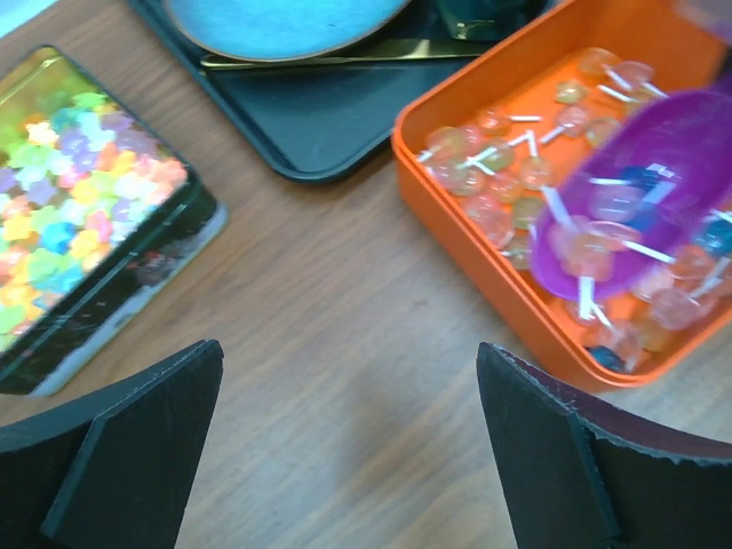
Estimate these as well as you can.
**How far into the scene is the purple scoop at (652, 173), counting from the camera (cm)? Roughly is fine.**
That's 23 centimeters.

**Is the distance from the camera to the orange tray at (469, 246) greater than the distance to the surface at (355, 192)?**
nope

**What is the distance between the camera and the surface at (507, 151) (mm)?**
288 millimeters, roughly.

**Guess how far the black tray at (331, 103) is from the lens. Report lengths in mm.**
322 millimeters.

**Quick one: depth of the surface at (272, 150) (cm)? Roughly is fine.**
Roughly 31 centimeters from the viewpoint.

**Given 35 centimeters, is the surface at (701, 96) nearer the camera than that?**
yep

